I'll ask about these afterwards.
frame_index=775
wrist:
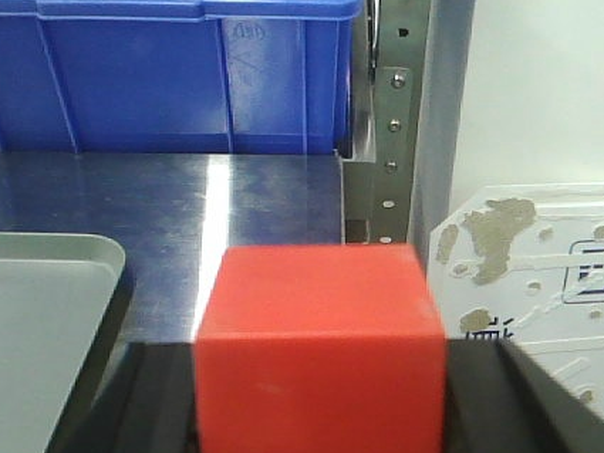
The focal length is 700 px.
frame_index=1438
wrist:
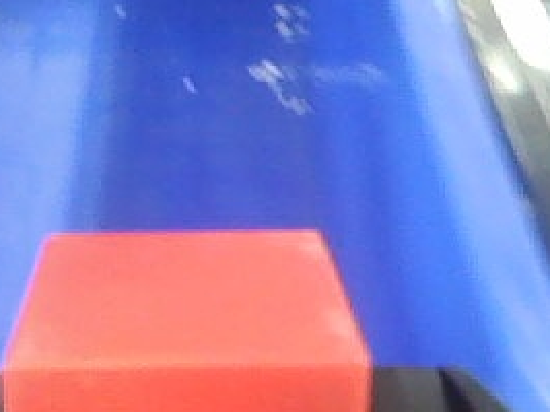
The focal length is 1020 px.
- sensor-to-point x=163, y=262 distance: 4.4 in
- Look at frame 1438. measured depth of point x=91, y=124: 21.8 in
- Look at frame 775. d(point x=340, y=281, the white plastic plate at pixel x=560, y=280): 34.2 in
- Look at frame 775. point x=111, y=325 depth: 16.5 in
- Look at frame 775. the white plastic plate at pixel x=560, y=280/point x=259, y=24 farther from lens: The white plastic plate at pixel x=560, y=280
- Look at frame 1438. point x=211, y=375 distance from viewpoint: 3.7 in
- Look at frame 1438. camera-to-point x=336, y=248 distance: 18.2 in
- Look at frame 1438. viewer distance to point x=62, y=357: 3.7 in
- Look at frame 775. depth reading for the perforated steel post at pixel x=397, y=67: 26.8 in
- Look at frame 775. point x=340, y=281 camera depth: 4.3 in
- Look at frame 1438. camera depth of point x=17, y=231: 19.3 in
